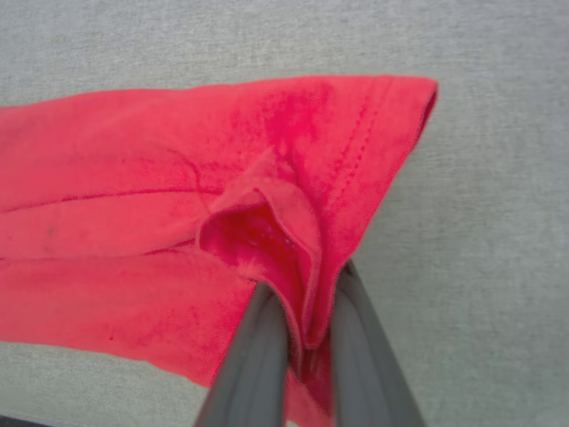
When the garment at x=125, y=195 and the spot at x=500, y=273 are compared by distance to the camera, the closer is the spot at x=500, y=273.
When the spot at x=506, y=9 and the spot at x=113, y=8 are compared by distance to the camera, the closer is the spot at x=506, y=9.
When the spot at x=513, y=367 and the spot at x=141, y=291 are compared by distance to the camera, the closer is the spot at x=513, y=367.
